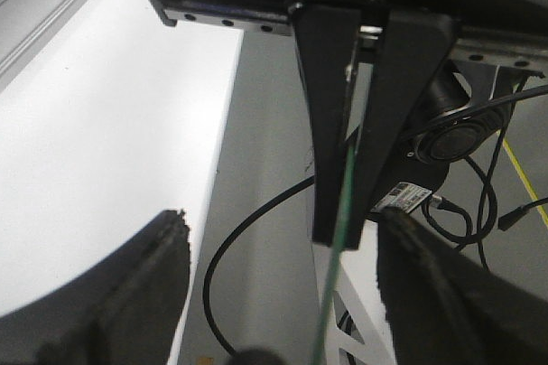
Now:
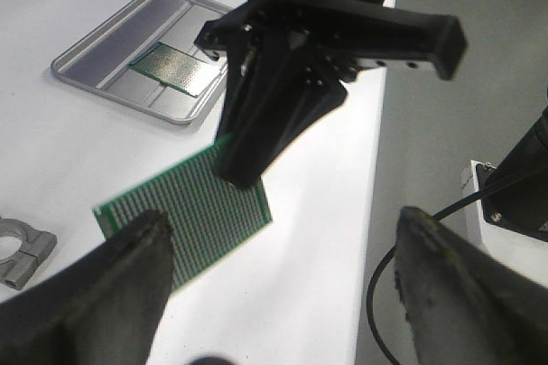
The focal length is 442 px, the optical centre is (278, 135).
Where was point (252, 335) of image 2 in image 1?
hidden
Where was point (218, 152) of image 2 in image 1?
moved
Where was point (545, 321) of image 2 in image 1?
on the gripper
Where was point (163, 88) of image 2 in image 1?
out of view
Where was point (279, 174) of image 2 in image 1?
[106, 153]
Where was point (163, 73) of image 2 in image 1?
out of view
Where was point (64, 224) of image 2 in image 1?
out of view
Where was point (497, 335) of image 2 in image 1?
on the gripper
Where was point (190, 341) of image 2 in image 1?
out of view
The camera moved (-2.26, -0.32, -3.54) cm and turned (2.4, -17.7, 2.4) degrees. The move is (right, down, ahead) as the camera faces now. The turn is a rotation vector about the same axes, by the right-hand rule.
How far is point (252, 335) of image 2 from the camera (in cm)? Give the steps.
Match in image 1: hidden, so can't triangulate
Depth by eye ≈ 29.6 cm
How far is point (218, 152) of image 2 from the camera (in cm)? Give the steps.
Match in image 1: it moved, so can't triangulate
Depth by eye ≈ 20.5 cm
